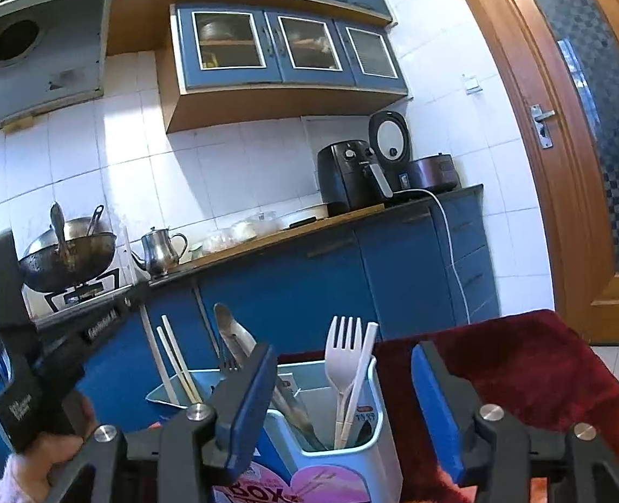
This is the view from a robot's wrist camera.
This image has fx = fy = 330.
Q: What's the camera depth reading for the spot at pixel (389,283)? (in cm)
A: That's 99.5 cm.
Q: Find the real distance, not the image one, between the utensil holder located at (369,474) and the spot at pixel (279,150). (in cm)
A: I get 138.0 cm.
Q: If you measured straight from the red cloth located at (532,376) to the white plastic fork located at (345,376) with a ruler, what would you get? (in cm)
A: It comes to 20.8 cm.
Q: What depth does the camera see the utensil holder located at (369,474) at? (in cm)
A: Roughly 17.4 cm from the viewpoint.
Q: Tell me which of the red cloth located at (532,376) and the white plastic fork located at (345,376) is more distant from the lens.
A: The red cloth lies farther out.
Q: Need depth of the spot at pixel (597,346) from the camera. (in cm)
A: The depth is 96.3 cm.
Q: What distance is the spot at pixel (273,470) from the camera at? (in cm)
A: Roughly 18.4 cm.
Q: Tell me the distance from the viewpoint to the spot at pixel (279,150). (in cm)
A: The spot at pixel (279,150) sits about 141.2 cm away.
